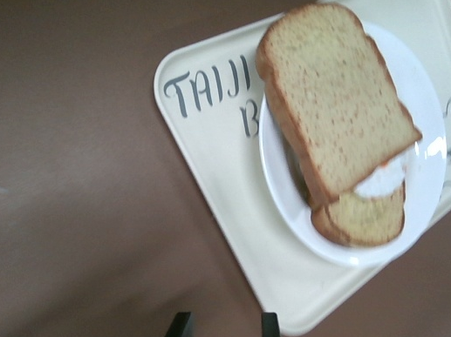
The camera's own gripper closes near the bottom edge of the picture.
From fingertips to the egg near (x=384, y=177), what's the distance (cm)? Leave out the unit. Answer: 22.5
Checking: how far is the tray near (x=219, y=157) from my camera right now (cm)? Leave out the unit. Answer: 28.9
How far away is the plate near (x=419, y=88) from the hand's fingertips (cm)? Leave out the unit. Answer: 31.4
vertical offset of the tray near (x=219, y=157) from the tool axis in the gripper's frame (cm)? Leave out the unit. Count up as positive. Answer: 9.1
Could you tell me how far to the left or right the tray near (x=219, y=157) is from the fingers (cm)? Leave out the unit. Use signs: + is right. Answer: -1.4
